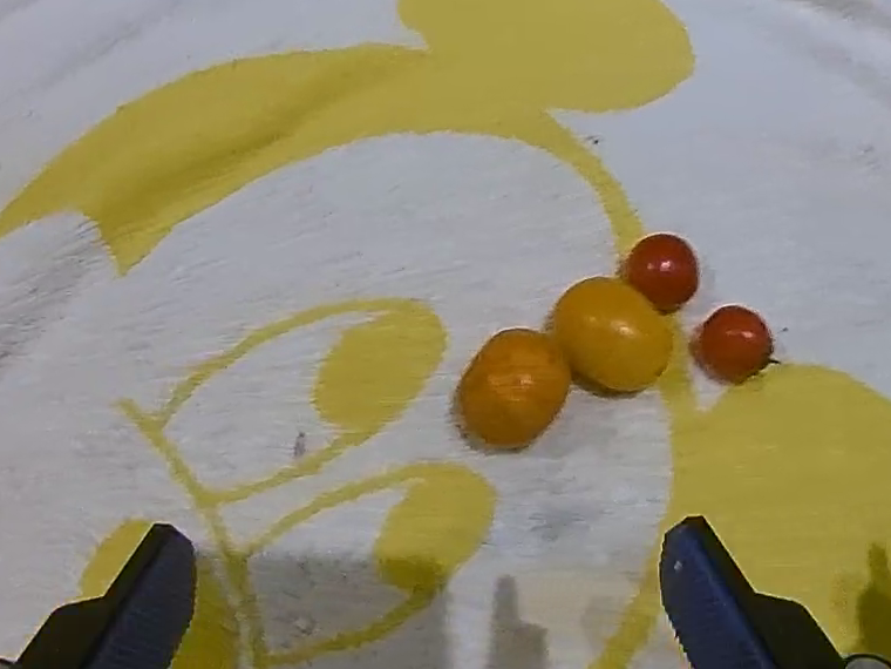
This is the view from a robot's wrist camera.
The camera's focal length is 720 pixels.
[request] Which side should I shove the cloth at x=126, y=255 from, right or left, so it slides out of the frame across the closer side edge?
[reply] right
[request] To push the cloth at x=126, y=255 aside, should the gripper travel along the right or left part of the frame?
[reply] left
